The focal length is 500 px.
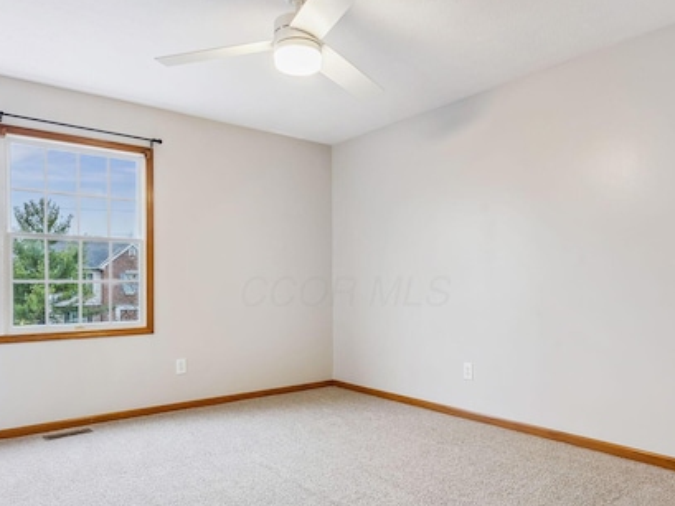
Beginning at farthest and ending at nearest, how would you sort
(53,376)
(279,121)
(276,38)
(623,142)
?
(279,121), (53,376), (623,142), (276,38)

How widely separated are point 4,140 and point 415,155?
314cm

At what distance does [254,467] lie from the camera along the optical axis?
2.88 m

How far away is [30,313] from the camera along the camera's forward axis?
3.68 m

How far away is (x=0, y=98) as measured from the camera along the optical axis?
3618 millimetres

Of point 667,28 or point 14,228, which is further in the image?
point 14,228

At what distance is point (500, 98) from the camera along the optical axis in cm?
380

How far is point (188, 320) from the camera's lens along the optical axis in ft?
14.2

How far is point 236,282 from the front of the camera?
4631 millimetres

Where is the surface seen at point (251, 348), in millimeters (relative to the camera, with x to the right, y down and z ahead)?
(-806, 911, 4695)

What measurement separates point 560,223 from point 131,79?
314 cm

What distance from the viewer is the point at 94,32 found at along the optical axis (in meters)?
3.00

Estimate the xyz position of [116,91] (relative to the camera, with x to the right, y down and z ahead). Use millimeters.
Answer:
(-1661, -1203, 3916)

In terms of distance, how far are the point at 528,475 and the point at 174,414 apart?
277 cm

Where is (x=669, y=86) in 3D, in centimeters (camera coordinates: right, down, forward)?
(190, -94, 292)

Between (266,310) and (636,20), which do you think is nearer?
(636,20)

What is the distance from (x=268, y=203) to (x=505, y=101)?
2292 millimetres

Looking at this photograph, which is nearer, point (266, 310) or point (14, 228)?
point (14, 228)

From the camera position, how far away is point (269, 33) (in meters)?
3.06

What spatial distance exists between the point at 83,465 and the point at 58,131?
2415mm

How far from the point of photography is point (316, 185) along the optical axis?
526 cm

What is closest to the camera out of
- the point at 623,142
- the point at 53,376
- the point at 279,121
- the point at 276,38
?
the point at 276,38

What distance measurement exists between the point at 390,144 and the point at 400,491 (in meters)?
3.15
